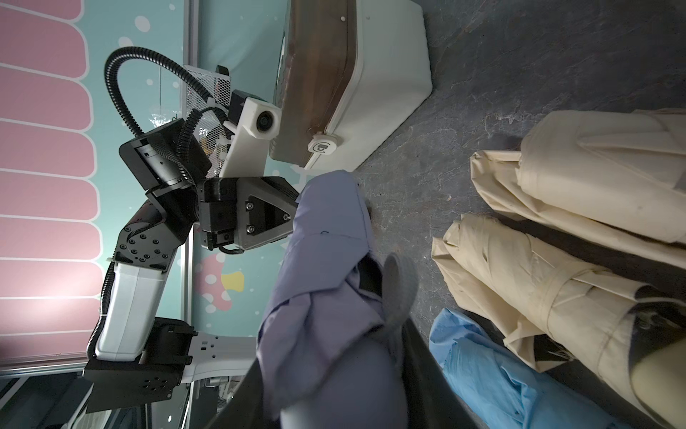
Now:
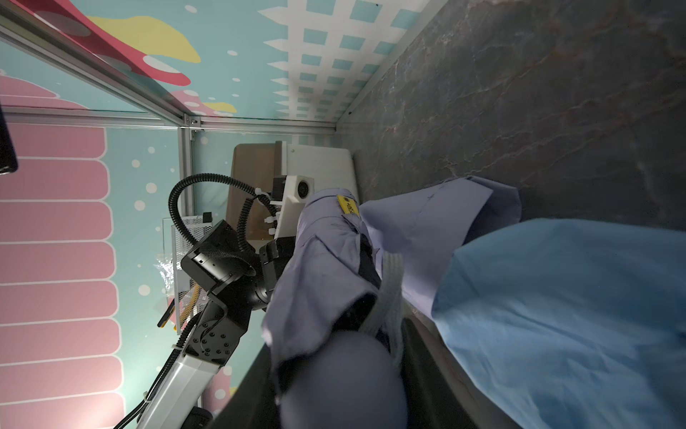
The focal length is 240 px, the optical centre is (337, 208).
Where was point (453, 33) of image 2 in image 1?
out of view
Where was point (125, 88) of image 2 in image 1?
out of view
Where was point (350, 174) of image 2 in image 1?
[422, 30]
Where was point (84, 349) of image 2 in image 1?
[54, 210]
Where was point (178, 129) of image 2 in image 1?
out of view
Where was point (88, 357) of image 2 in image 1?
[59, 220]
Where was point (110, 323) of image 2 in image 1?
[87, 185]
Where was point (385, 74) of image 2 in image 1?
out of view
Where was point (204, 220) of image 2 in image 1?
[219, 72]
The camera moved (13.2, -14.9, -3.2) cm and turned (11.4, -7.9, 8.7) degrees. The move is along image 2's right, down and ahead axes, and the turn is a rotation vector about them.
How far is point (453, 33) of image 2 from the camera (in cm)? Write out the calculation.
In image 1: out of view, so can't triangulate
Depth ~ 18.5 cm
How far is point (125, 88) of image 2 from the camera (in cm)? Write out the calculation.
In image 1: out of view, so can't triangulate
Depth ~ 41.4 cm
